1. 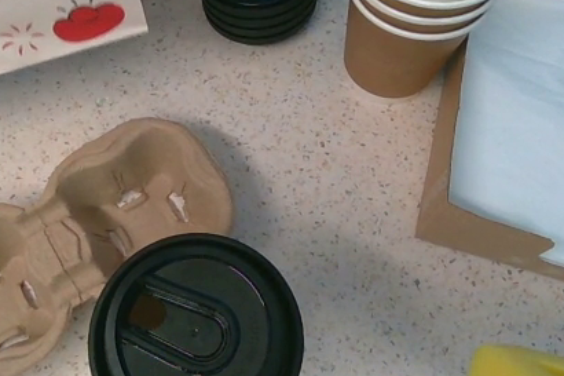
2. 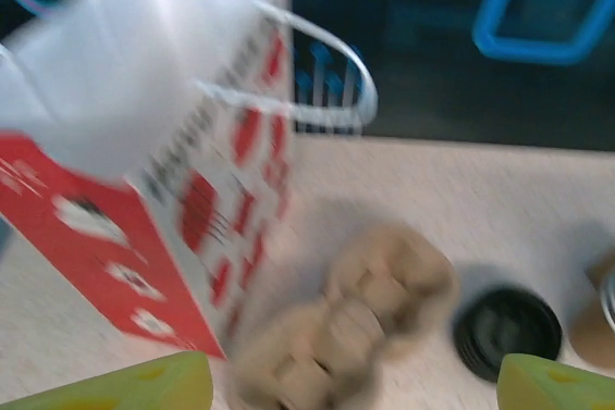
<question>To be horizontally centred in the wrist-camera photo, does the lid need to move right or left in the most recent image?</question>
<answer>Left</answer>
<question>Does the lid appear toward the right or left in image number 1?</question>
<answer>Left</answer>
